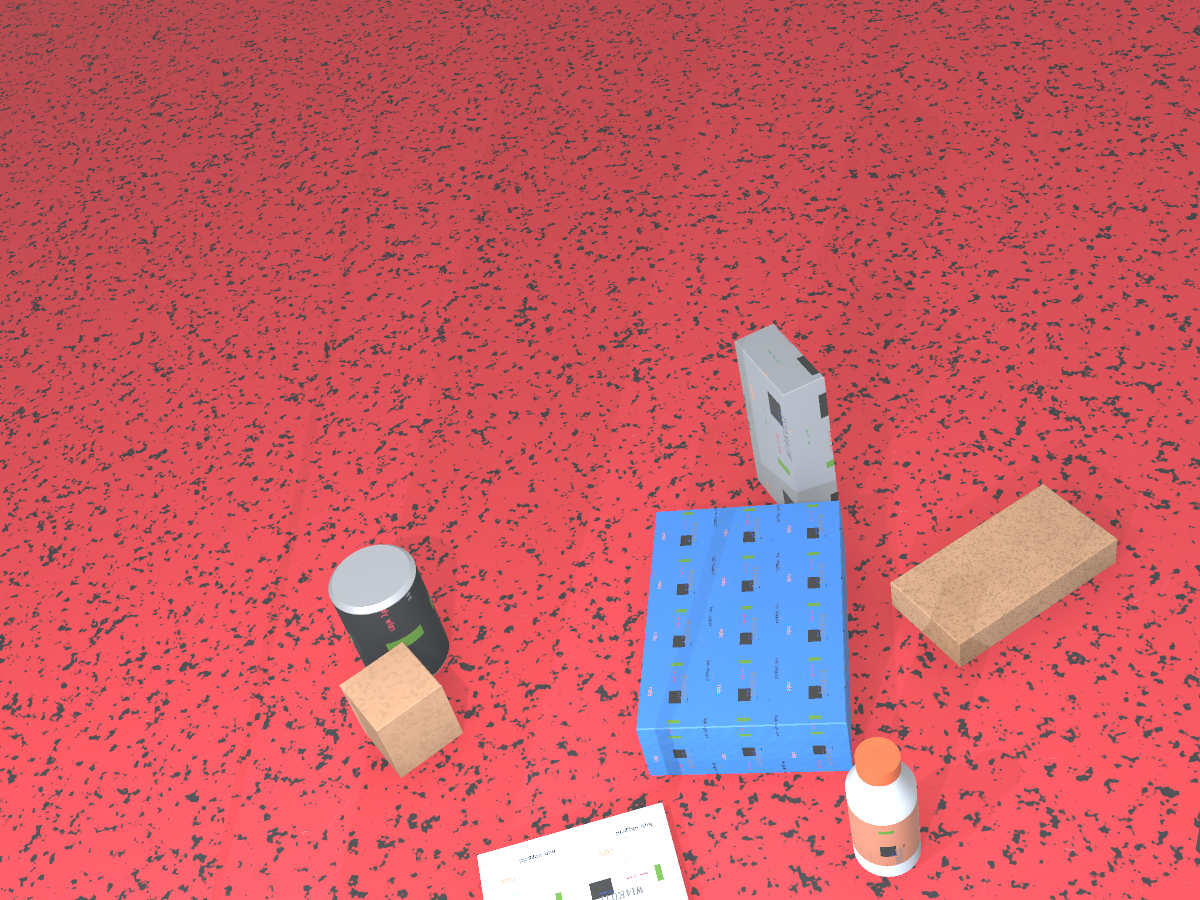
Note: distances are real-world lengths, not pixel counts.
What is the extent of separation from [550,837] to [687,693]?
5.84 inches

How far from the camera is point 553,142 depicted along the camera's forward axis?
1.780 metres

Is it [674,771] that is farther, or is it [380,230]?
[380,230]

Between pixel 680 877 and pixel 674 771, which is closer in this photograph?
pixel 680 877

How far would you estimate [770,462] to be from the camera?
1233mm

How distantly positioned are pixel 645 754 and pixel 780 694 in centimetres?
11.4

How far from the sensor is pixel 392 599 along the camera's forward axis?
1130mm

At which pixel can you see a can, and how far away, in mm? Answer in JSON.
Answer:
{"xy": [387, 606], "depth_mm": 1128}

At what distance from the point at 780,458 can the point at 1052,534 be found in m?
0.229

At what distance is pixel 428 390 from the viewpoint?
4.854 ft

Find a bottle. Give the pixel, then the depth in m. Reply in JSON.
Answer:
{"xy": [883, 809], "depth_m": 0.940}

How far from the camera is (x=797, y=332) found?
1.430m

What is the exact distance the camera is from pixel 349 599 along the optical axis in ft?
3.729

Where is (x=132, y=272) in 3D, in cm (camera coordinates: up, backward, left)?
(22.1, -175.7, 58.1)

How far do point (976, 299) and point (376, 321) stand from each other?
65.0 centimetres

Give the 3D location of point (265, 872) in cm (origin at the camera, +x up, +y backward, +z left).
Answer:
(-32.9, -109.9, 26.0)

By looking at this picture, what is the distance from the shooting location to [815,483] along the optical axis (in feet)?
3.938

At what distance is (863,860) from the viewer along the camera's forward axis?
3.272 ft

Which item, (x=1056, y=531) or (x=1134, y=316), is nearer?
(x=1056, y=531)
